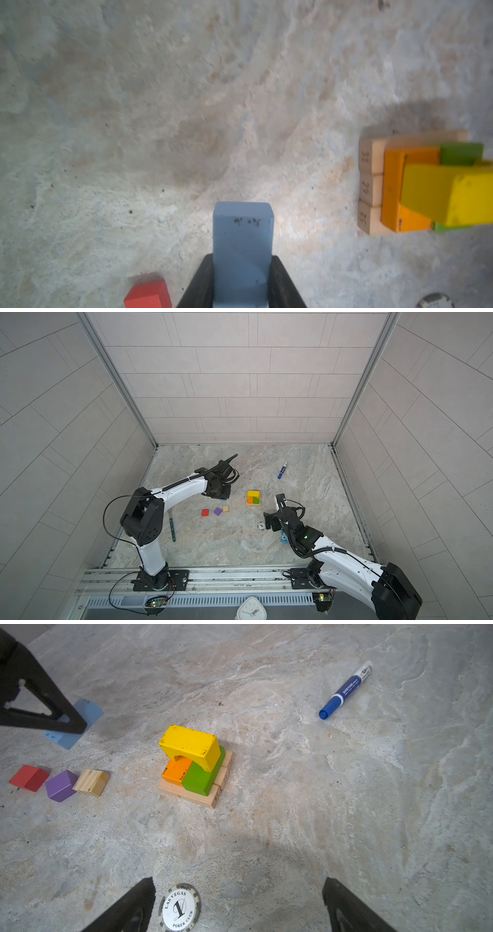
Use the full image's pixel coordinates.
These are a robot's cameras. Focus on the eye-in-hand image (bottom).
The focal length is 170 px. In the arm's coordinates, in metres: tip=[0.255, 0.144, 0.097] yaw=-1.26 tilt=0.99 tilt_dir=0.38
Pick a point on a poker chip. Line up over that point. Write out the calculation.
Poker chip: at (181, 908)
Where the gripper would land: (244, 892)
Offset right in the image: about -0.062 m
Offset up in the image: about -0.012 m
Image right, in the arm's axes = (cos(yaw), sin(yaw)) = (cos(-1.26), sin(-1.26)) = (0.306, -0.952)
Image up, in the arm's axes = (-sin(yaw), cos(yaw)) = (0.952, 0.306)
Move = offset right * image right + offset up * image up = -0.062 * (0.306, -0.952) + (-0.012) * (0.952, 0.306) = (-0.030, 0.055) m
Goal = tip + move = (0.255, 0.144) + (-0.030, 0.055) = (0.225, 0.199) m
Distance to move = sqrt((-0.030)^2 + 0.055^2) = 0.063 m
Already lined up (within 0.02 m)? 0.063 >= 0.02, so no
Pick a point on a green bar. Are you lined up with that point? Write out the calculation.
Green bar: at (199, 777)
Where the gripper would land: (244, 892)
Offset right in the image: about -0.046 m
Offset up in the image: about 0.107 m
Image right, in the arm's axes = (cos(yaw), sin(yaw)) = (cos(-1.26), sin(-1.26)) = (0.306, -0.952)
Image up, in the arm's axes = (-sin(yaw), cos(yaw)) = (0.952, 0.306)
Move = offset right * image right + offset up * image up = -0.046 * (0.306, -0.952) + 0.107 * (0.952, 0.306) = (0.088, 0.077) m
Goal = tip + move = (0.255, 0.144) + (0.088, 0.077) = (0.343, 0.221) m
Distance to move = sqrt(0.088^2 + 0.077^2) = 0.117 m
Lined up (within 0.02 m)? 0.117 >= 0.02, so no
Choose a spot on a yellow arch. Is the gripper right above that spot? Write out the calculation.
Yellow arch: at (190, 744)
Where the gripper would land: (244, 892)
Offset right in the image: about -0.050 m
Offset up in the image: about 0.126 m
Image right, in the arm's axes = (cos(yaw), sin(yaw)) = (cos(-1.26), sin(-1.26)) = (0.306, -0.952)
Image up, in the arm's axes = (-sin(yaw), cos(yaw)) = (0.952, 0.306)
Move = offset right * image right + offset up * image up = -0.050 * (0.306, -0.952) + 0.126 * (0.952, 0.306) = (0.105, 0.086) m
Goal = tip + move = (0.255, 0.144) + (0.105, 0.086) = (0.360, 0.230) m
Distance to move = sqrt(0.105^2 + 0.086^2) = 0.136 m
Lined up (within 0.02 m)? 0.136 >= 0.02, so no
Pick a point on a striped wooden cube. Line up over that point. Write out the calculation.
Striped wooden cube: at (91, 782)
Where the gripper would land: (244, 892)
Offset right in the image: about -0.196 m
Offset up in the image: about 0.120 m
Image right, in the arm's axes = (cos(yaw), sin(yaw)) = (cos(-1.26), sin(-1.26)) = (0.306, -0.952)
Image up, in the arm's axes = (-sin(yaw), cos(yaw)) = (0.952, 0.306)
Move = offset right * image right + offset up * image up = -0.196 * (0.306, -0.952) + 0.120 * (0.952, 0.306) = (0.054, 0.223) m
Goal = tip + move = (0.255, 0.144) + (0.054, 0.223) = (0.309, 0.367) m
Distance to move = sqrt(0.054^2 + 0.223^2) = 0.229 m
Already lined up (within 0.02 m)? 0.229 >= 0.02, so no
